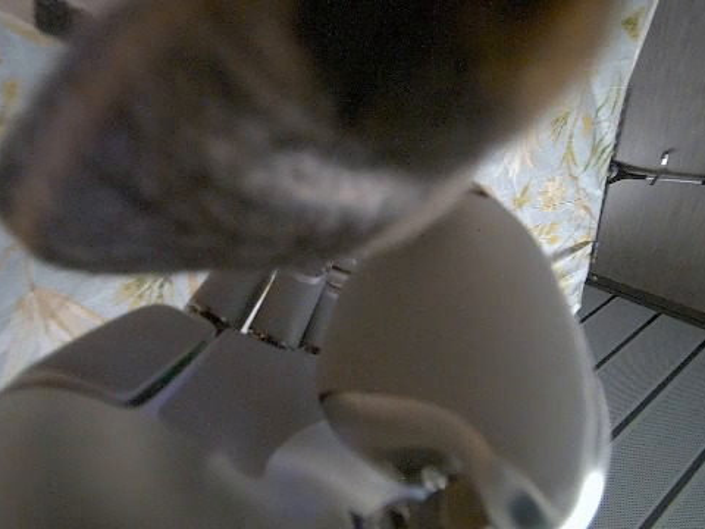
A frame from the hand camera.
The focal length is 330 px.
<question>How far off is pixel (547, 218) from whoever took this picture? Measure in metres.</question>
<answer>0.67 m</answer>
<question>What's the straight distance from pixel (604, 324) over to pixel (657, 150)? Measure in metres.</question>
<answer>0.77 m</answer>
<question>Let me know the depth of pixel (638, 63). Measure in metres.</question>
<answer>1.43 m</answer>
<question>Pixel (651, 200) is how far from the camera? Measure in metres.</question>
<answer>1.55 m</answer>
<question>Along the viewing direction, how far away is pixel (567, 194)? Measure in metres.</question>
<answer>0.68 m</answer>
